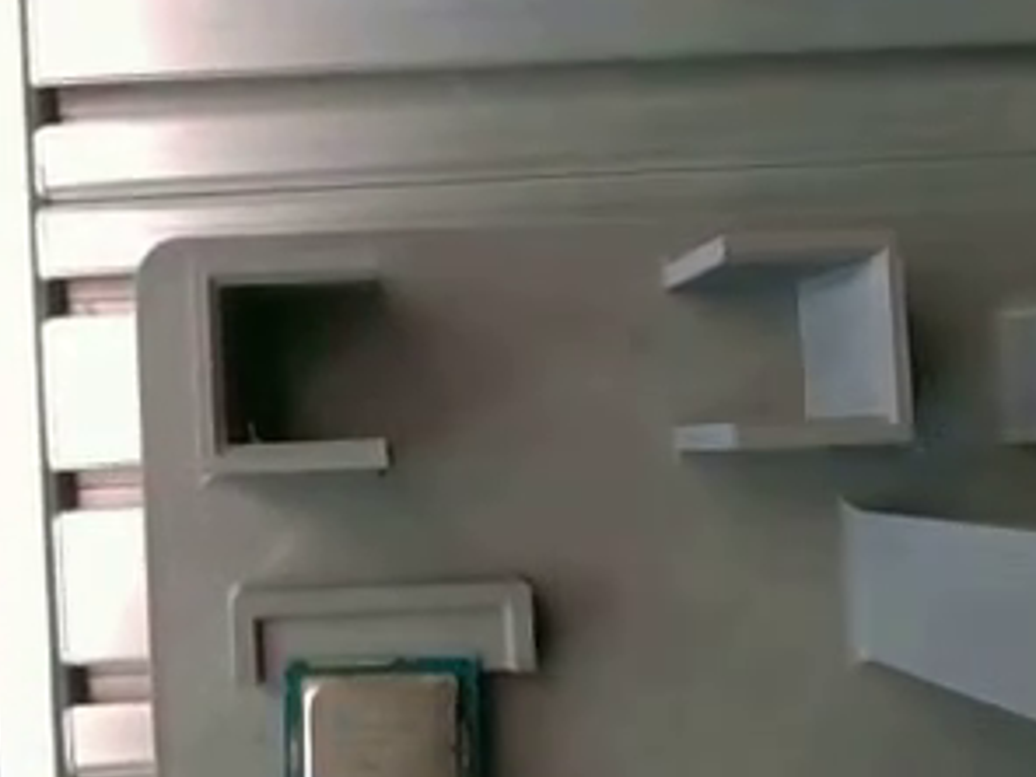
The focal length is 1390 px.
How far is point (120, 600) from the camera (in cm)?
28.6
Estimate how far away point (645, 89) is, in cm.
29.3
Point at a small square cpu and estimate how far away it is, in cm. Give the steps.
Position in the image: (383, 733)
Endpoints: (288, 754), (481, 754)
Size in pixels = 481 − 288 = 193 px
Actual size ≈ 3.7 cm
Distance = focal length × actual size ÷ size in pixels = 1390 × 3.7 ÷ 193 = 26.6 cm
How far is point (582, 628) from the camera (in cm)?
28.1
